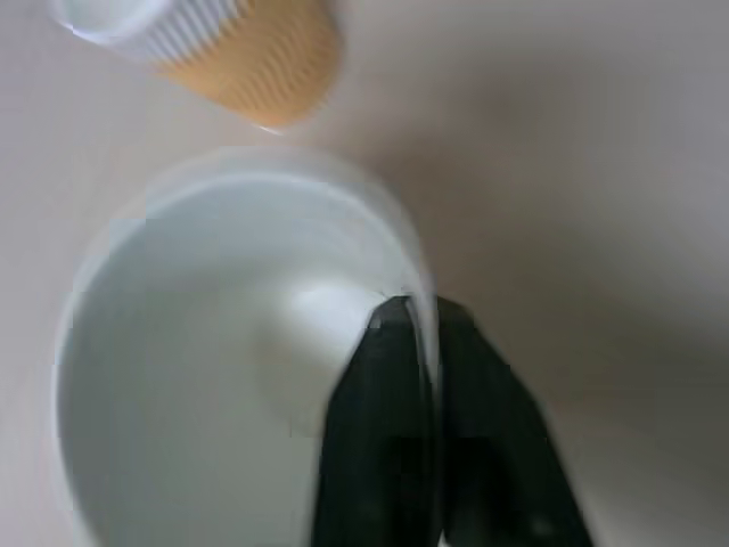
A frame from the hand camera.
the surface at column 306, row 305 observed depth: 14 cm
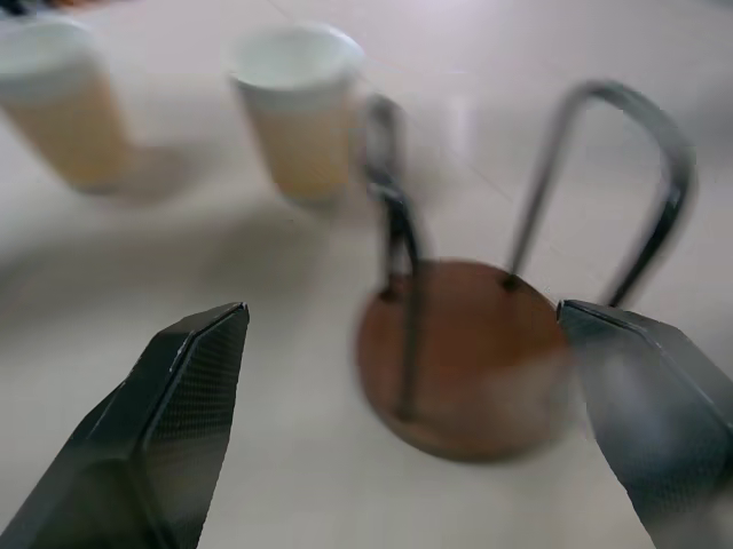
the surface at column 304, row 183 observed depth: 29 cm
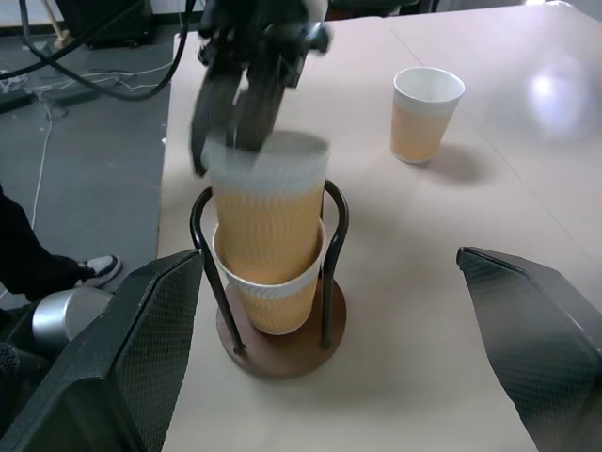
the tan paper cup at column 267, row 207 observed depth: 18 cm
